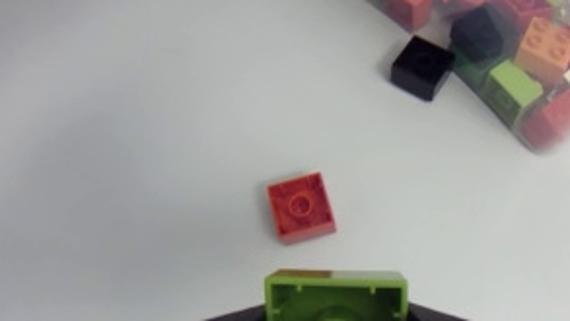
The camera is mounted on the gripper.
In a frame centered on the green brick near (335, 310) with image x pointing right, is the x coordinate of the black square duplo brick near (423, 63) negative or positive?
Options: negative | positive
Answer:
positive
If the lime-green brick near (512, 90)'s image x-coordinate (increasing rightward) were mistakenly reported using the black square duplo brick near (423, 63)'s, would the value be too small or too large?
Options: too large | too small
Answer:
too small
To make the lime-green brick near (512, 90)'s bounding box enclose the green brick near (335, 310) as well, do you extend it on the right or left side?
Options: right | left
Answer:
left
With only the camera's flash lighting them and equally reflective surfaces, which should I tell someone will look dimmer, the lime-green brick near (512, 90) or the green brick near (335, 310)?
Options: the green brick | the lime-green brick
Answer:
the lime-green brick
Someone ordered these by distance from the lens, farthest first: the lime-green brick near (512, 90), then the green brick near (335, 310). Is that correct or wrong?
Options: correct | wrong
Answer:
correct
